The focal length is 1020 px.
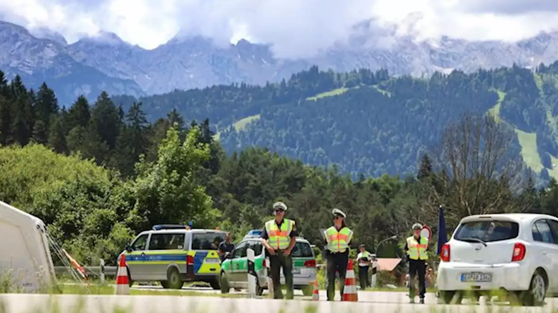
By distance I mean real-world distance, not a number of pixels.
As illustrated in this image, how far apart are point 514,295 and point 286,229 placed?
8290 mm

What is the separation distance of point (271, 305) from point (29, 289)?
348 inches

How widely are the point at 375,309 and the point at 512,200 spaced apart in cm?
5150

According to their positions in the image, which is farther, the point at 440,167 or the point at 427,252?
the point at 440,167

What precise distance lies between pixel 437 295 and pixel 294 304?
44.2 feet

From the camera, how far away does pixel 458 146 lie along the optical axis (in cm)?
5649

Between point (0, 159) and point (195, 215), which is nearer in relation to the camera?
point (195, 215)

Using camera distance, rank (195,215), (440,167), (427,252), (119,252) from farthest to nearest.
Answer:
(440,167) > (195,215) > (119,252) > (427,252)

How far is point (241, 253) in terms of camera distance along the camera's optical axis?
2456 centimetres

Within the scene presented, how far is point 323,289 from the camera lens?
1224 inches

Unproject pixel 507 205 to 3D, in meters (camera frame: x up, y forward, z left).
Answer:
(-2.66, 54.61, -12.25)

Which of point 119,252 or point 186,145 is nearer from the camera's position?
point 119,252

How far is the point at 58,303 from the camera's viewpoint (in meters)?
6.27

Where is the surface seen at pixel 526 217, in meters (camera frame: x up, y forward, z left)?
(-0.96, 16.08, -3.92)

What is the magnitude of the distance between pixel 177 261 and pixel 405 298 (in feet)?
29.1

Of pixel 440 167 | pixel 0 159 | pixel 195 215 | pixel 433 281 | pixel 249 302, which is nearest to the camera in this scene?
pixel 249 302

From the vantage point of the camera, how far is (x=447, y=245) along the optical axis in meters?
16.6

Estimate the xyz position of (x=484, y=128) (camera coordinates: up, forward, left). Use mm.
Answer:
(1637, 59600, -12020)

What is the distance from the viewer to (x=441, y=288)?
16.3 m

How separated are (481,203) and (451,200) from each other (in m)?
2.49

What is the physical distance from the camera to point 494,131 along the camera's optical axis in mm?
58878

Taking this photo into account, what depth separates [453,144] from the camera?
5681cm

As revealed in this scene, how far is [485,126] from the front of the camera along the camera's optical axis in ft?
195
